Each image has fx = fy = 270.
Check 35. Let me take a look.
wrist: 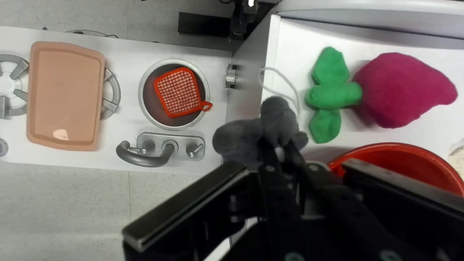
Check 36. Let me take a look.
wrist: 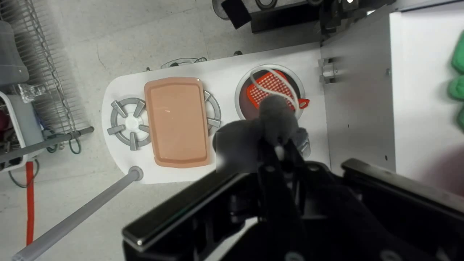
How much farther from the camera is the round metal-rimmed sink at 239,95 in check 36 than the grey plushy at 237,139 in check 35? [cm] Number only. 47.8
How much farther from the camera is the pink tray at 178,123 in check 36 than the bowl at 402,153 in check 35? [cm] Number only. 44.6
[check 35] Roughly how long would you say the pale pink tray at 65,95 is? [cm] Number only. 22.7
